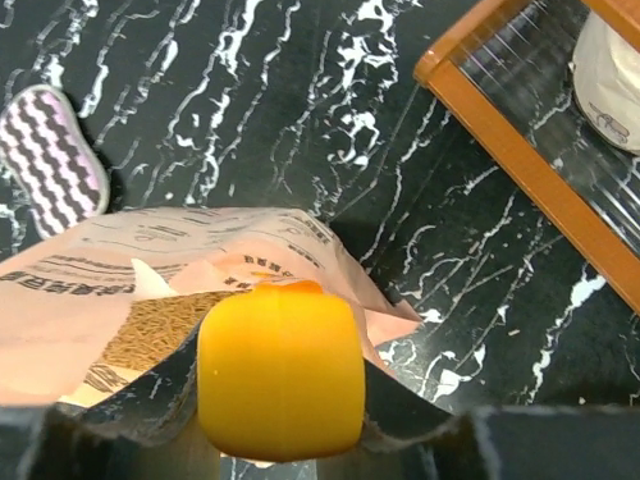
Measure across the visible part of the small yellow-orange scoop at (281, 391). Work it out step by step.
Physical size ~ 2.6 cm
Endpoints: (278, 285), (283, 462)
Size in the image = sqrt((283 - 278)**2 + (462 - 285)**2) = 177 px
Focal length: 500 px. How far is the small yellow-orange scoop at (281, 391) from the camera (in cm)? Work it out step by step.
Depth = focal length * physical size / size in the image = 500 * 2.6 / 177 = 7.3 cm
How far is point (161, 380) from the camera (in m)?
0.089
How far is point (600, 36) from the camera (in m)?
0.225
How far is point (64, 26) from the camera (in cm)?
47.2
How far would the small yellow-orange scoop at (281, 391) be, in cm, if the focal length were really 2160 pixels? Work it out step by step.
Depth = focal length * physical size / size in the image = 2160 * 2.6 / 177 = 31.7 cm
